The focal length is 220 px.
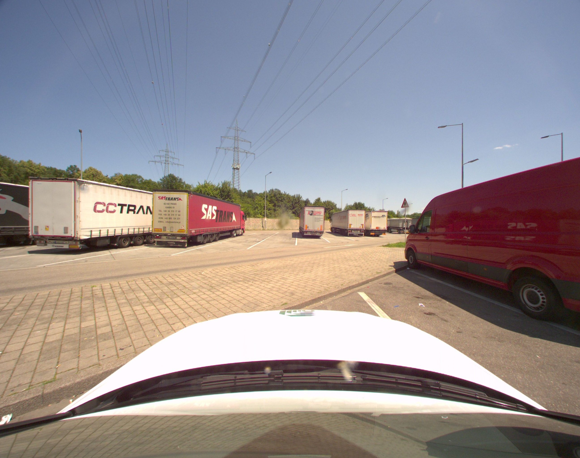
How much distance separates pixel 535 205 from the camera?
3.63 m

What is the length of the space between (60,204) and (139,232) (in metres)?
4.80

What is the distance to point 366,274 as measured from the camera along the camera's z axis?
654 cm

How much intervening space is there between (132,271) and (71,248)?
776 centimetres

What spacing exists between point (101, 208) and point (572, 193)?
18104 millimetres

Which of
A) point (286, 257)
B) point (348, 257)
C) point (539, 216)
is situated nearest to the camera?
point (539, 216)

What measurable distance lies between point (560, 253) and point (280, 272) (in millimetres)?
5711

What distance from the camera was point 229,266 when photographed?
7470 millimetres

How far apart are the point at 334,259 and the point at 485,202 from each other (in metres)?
5.57

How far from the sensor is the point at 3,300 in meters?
4.09

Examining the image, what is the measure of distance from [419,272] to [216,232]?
17.5 meters

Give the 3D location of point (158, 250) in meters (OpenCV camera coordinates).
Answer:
(-8.83, 1.46, 14.17)

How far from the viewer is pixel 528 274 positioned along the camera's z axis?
12.5 feet

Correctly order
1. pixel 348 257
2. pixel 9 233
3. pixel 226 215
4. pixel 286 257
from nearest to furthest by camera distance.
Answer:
pixel 348 257 < pixel 286 257 < pixel 9 233 < pixel 226 215

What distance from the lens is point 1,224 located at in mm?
13095

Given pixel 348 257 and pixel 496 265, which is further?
pixel 348 257

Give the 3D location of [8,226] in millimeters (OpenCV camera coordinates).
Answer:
(-17738, -74, 13485)

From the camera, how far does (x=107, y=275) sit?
688 cm

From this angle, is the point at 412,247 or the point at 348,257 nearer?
the point at 412,247

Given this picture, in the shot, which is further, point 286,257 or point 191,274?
point 286,257

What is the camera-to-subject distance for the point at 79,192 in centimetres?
1150

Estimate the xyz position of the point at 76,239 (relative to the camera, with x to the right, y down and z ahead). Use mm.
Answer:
(-11577, 631, 11569)

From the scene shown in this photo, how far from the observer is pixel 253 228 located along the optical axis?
153 ft
